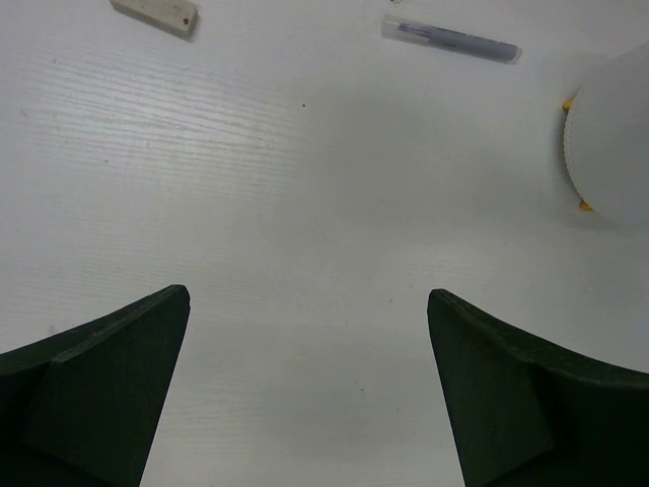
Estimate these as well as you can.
estimated depth of the spot at column 197, row 282:
284 mm
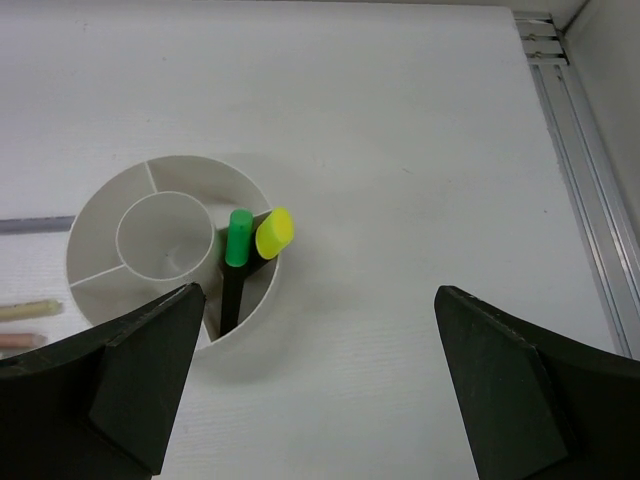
estimated depth of the spot at column 351, row 195:
403 mm
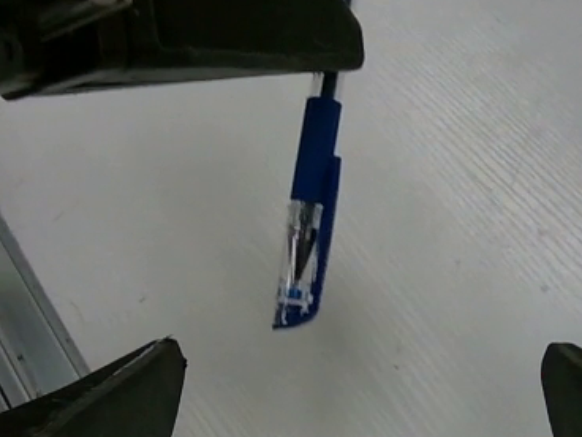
estimated depth of the spot at column 223, row 92:
342 mm
